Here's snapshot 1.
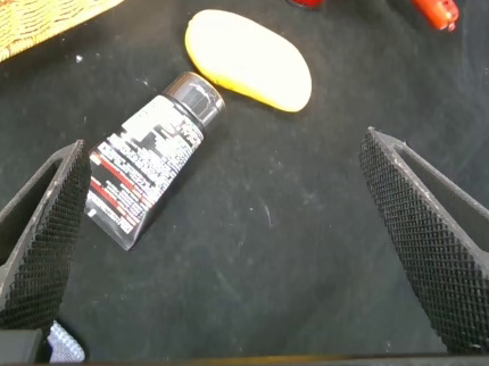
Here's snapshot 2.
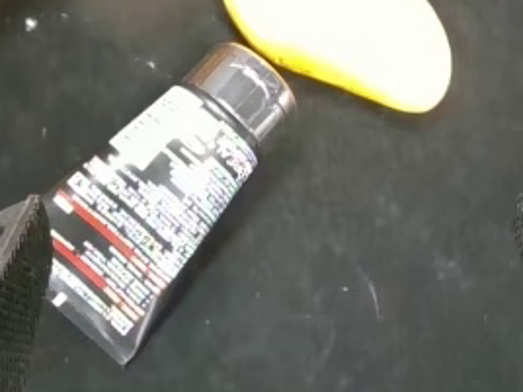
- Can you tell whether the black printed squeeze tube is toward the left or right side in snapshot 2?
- Left
